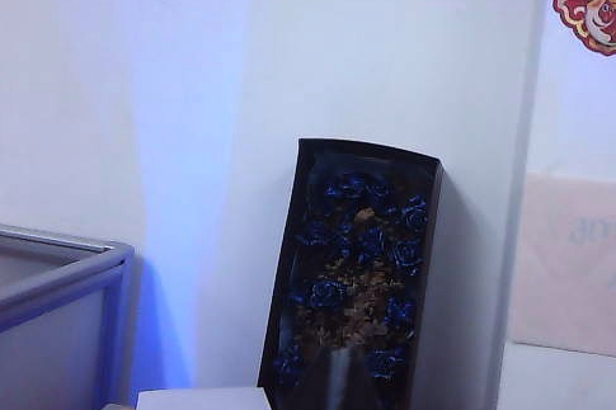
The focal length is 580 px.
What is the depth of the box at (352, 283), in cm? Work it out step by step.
True size: about 21.4 cm
Endpoints: (277, 272), (423, 294)
Size in the image = sqrt((423 - 277)^2 + (294 - 272)^2) = 148 px
Depth = focal length * true size / size in the image = 580 * 21.4 / 148 = 83.9 cm
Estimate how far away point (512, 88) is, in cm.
92.3
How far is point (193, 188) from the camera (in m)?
0.997
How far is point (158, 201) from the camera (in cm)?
100.6
